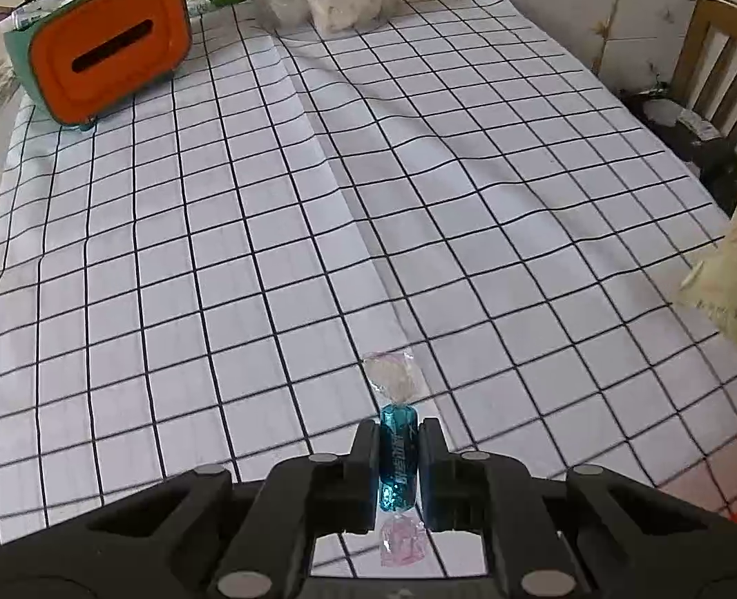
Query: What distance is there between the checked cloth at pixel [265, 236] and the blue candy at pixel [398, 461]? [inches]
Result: About 12.0 in apart.
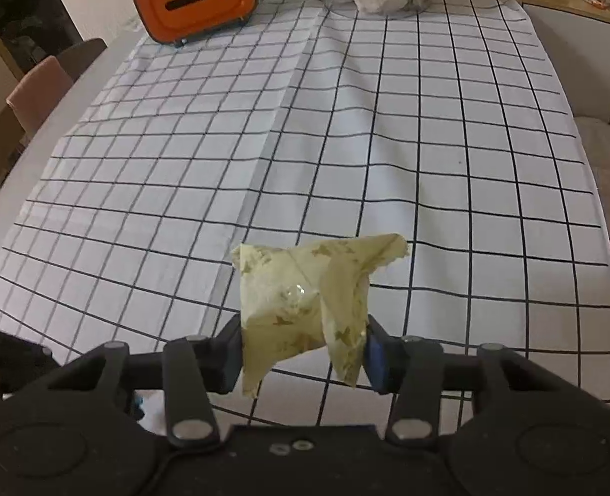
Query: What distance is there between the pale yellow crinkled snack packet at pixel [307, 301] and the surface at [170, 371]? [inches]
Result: About 2.1 in apart.
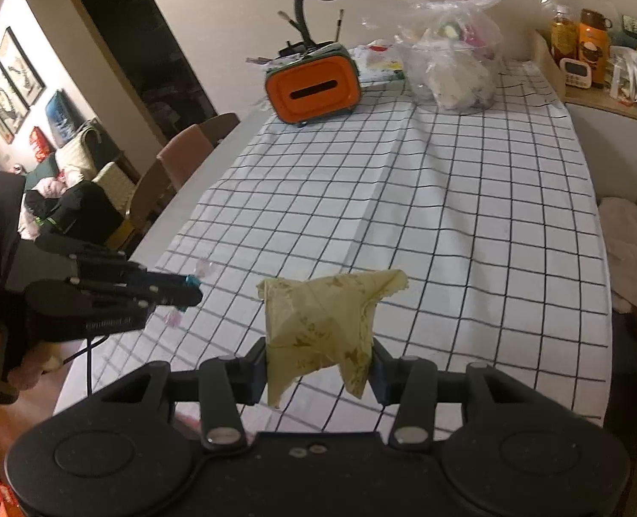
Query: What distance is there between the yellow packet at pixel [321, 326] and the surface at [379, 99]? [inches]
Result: About 25.9 in apart.
